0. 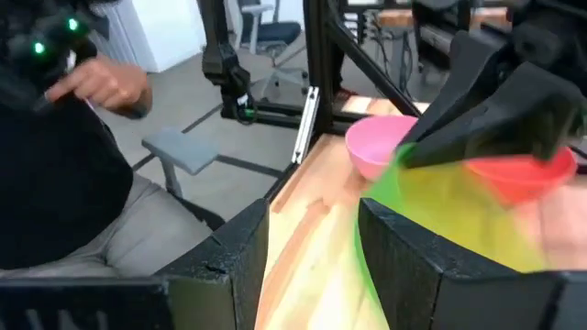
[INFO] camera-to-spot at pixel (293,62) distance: 313.0 centimeters
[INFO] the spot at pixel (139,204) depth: 75.5 centimeters
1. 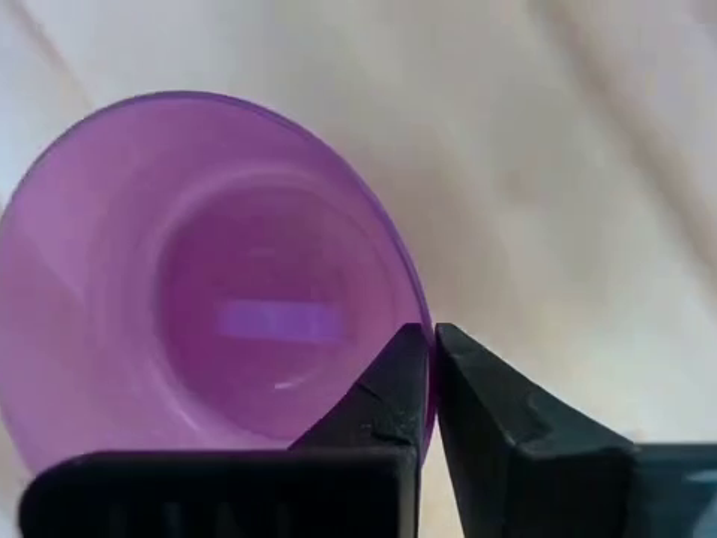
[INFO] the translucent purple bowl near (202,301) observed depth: 14.5 centimeters
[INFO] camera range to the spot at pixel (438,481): 16.4 centimeters
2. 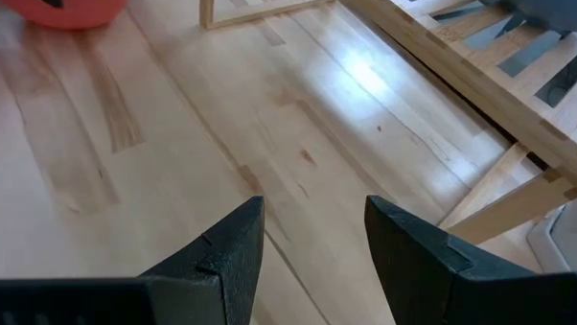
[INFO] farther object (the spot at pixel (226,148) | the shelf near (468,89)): the spot at pixel (226,148)
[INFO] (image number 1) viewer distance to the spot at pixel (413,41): 14.7 centimeters
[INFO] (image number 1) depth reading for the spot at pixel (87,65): 16.1 centimeters
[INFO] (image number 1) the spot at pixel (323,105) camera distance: 15.3 centimeters
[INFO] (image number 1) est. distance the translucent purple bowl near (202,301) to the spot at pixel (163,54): 8.0 centimeters
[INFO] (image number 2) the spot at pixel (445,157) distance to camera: 37.1 centimeters
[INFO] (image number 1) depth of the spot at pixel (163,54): 15.8 centimeters
